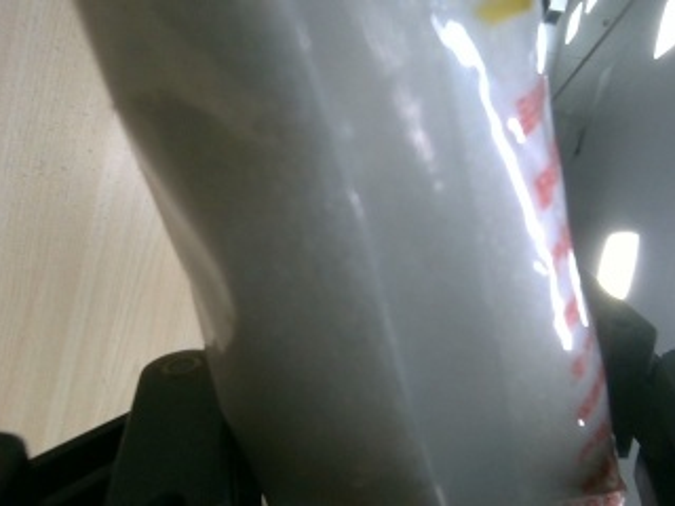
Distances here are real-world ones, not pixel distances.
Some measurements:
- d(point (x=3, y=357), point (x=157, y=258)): 10.7 centimeters.
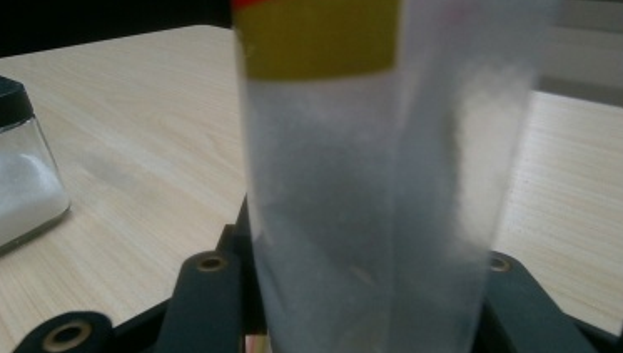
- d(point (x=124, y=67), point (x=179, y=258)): 38.1 centimeters.
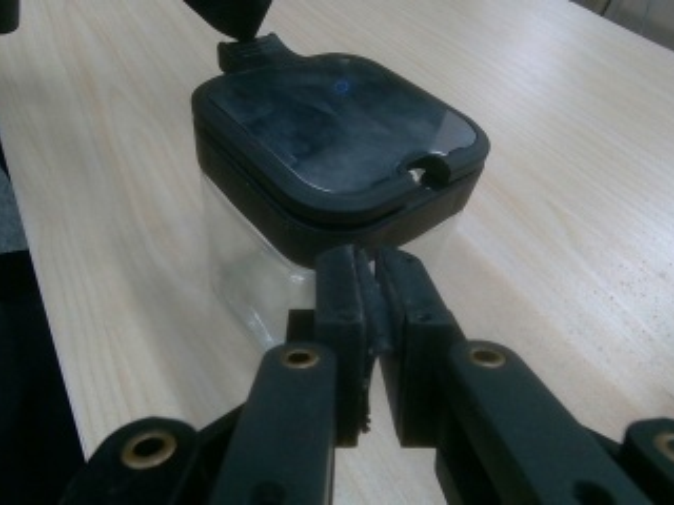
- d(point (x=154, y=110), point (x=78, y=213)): 9.0 centimeters.
